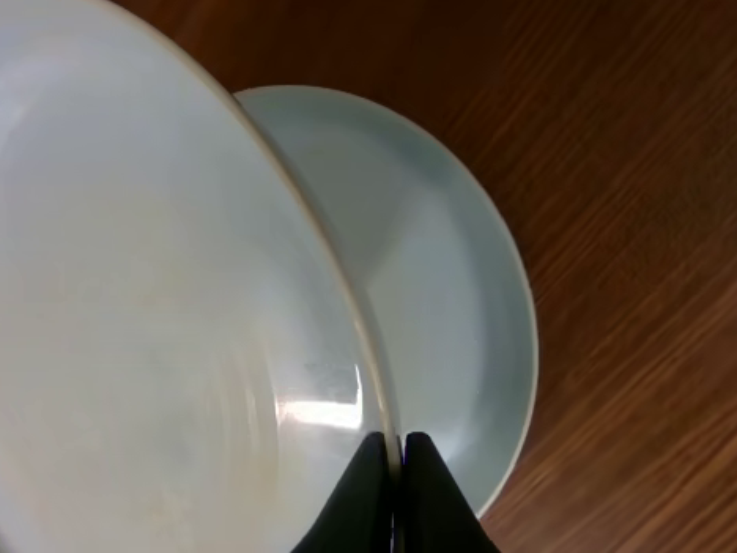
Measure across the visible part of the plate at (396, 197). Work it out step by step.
True span ≈ 14.9 cm
Opposite edges: (337, 92), (516, 458)
Apparent span = √((516 - 337)² + (458 - 92)²) = 407 px
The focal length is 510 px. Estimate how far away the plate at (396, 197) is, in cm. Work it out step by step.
Depth = focal length · true span / apparent span = 510 · 14.9 / 407 = 18.7 cm
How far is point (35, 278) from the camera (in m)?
0.113
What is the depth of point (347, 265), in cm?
18.9
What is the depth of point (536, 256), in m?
0.181
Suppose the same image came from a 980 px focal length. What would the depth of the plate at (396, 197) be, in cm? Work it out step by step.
Depth = focal length · true span / apparent span = 980 · 14.9 / 407 = 35.9 cm
